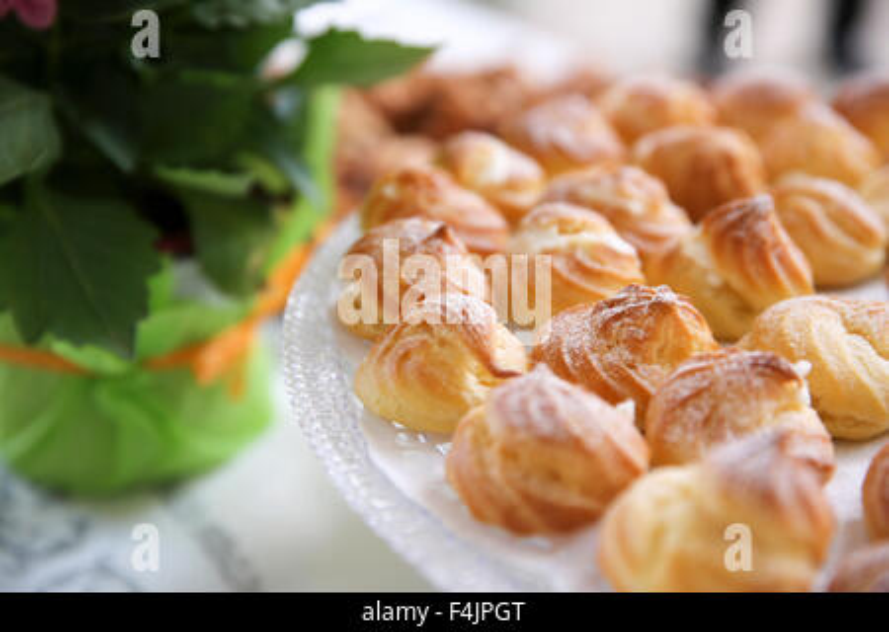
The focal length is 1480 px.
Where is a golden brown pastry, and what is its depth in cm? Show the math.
Position in the image: (722, 522)
Endpoints: (599, 550), (826, 500)
Apparent size = √((826 − 599)² + (550 − 500)²) = 232 px
Real size ≈ 5.1 cm
Distance from the camera = focal length × real size ÷ apparent size = 1480 × 5.1 ÷ 232 = 32.5 cm
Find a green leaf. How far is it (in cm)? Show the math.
Position in the image: (354, 60)
Endpoints: (287, 79), (431, 50)
Apparent size = √((431 − 287)² + (79 − 50)²) = 147 px
Real size ≈ 5.3 cm
Distance from the camera = focal length × real size ÷ apparent size = 1480 × 5.3 ÷ 147 = 53.4 cm
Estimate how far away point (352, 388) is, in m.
0.40
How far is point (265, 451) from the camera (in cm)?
61.9
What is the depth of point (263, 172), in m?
0.58
